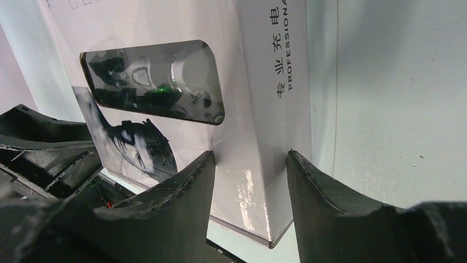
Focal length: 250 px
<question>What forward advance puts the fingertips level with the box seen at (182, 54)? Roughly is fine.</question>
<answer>About 30 mm.</answer>
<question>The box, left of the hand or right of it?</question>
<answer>I'm going with left.</answer>
